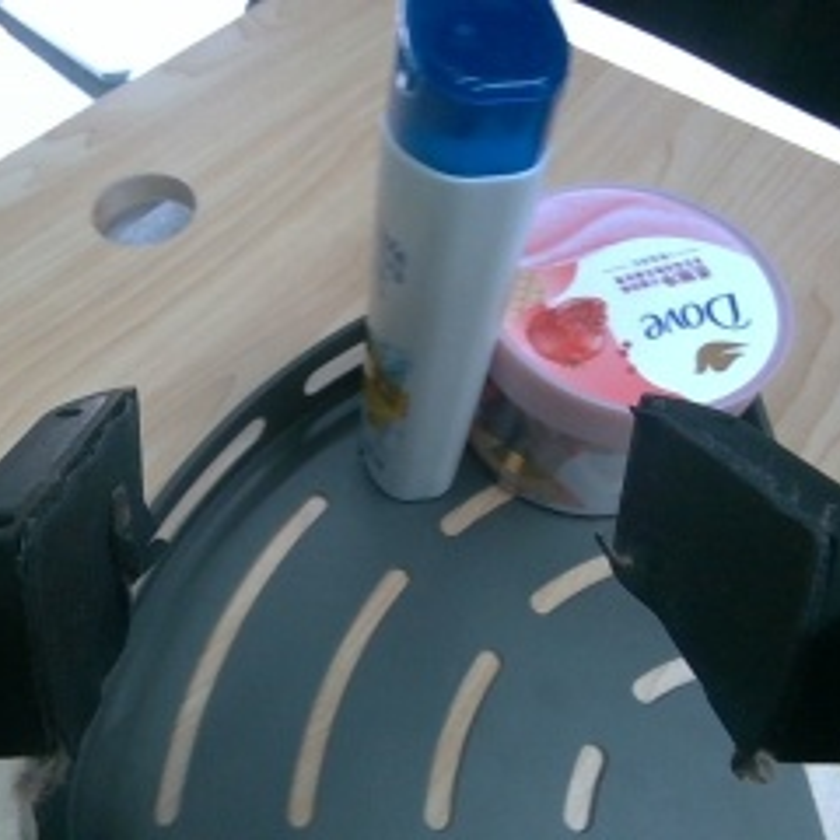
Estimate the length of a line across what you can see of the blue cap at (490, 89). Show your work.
Physical size: about 3.3 cm
Endpoints: (393, 89), (558, 89)
Size in the image = 558 - 393 = 165 px
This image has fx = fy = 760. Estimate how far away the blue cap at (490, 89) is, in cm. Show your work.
Distance = focal length * physical size / size in the image = 760 * 3.3 / 165 = 15.2 cm
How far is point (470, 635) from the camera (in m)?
0.251
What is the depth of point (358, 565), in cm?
26.5
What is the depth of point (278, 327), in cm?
32.5
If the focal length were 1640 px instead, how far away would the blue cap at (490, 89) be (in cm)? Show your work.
Distance = focal length * physical size / size in the image = 1640 * 3.3 / 165 = 32.8 cm
